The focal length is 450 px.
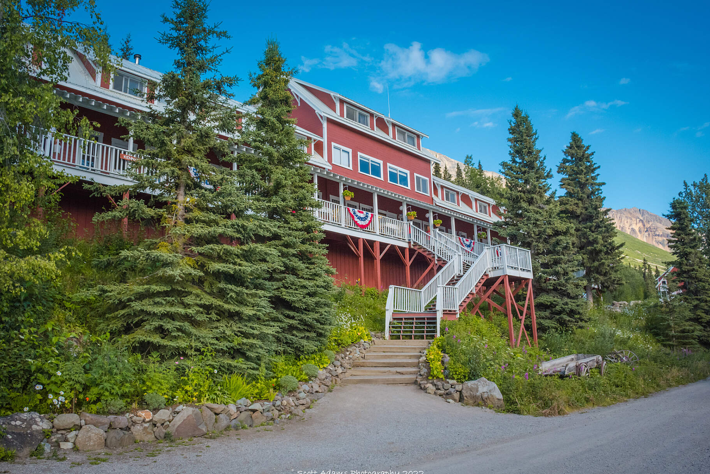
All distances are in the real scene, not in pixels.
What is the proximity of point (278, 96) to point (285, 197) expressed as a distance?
348cm

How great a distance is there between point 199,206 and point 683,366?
19137 mm

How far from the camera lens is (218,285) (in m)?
9.51

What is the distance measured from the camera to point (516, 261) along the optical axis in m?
18.8

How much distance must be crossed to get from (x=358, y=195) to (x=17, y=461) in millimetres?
19827

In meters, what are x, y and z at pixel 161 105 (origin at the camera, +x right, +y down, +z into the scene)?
(-7.44, -5.03, 17.50)

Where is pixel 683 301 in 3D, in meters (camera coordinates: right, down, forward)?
(18.64, 3.65, 25.63)

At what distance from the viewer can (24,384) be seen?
6991 mm

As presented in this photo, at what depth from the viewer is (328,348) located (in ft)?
43.1

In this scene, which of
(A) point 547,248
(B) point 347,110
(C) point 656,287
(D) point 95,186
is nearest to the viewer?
(D) point 95,186

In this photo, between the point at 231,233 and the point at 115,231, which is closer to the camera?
the point at 231,233

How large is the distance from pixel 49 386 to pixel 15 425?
0.67 meters

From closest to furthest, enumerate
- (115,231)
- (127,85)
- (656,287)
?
1. (115,231)
2. (127,85)
3. (656,287)

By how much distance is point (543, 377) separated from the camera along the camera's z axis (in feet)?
38.5

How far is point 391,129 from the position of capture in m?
27.8

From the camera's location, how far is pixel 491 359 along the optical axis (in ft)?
40.4

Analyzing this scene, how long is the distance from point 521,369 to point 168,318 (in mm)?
8872

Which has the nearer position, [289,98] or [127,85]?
[289,98]

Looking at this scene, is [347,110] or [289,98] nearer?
[289,98]

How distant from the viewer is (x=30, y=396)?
22.2 ft

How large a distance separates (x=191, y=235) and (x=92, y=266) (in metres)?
3.07

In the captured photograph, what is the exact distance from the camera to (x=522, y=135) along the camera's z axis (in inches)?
926

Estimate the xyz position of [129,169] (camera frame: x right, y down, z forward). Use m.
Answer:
(-4.95, -1.49, 10.02)
